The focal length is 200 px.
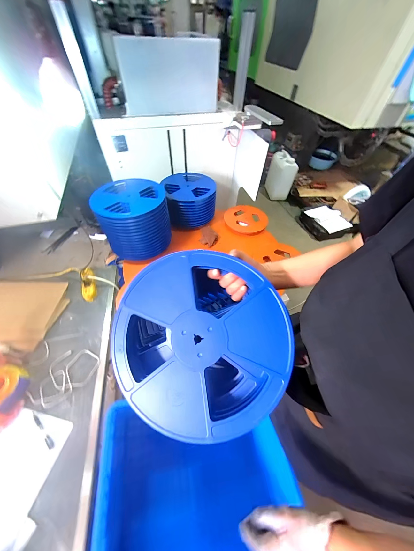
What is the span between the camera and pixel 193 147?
119.5 cm

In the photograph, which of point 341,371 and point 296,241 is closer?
point 341,371

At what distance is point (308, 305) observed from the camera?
33.2 centimetres

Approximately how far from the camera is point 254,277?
356 mm

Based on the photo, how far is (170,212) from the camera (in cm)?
105.9

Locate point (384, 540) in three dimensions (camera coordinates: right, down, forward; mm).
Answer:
(232, 346, 257)

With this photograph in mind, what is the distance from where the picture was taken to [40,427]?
644mm

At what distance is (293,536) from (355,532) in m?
0.086

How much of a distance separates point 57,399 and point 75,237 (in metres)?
1.631

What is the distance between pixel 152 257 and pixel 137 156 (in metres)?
0.684

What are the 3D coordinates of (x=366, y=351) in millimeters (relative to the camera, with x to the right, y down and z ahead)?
(179, 85, 221)

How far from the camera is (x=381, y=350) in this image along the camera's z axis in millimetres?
207

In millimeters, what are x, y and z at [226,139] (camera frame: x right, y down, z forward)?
(114, -799, 1158)

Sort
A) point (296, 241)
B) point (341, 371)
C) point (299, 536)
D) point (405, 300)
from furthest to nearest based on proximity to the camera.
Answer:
point (296, 241) > point (299, 536) > point (341, 371) > point (405, 300)

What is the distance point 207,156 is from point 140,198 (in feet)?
2.128

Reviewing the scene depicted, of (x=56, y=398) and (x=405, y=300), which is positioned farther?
(x=56, y=398)

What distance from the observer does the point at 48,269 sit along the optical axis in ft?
5.173

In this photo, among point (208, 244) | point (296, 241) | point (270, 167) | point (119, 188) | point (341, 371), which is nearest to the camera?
point (341, 371)

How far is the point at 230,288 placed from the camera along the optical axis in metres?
0.379

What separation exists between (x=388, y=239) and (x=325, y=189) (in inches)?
96.31

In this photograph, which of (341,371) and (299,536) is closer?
(341,371)

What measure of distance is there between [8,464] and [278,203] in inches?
99.88

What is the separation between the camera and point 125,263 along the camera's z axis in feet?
3.267
